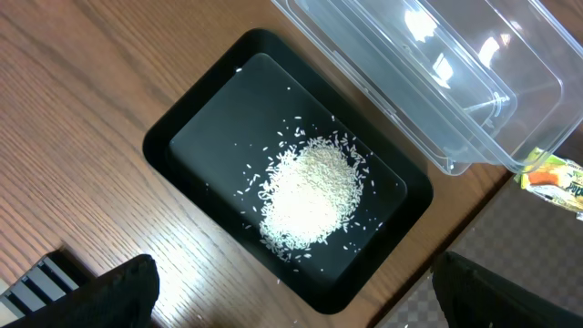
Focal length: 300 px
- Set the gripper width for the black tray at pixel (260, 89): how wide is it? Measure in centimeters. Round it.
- 20 cm
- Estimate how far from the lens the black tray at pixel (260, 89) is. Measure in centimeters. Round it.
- 35 cm
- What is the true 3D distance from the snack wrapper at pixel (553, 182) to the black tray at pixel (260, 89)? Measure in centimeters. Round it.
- 38 cm
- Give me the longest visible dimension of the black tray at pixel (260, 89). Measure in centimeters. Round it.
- 30 cm
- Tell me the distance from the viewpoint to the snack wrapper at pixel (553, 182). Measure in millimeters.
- 359 mm
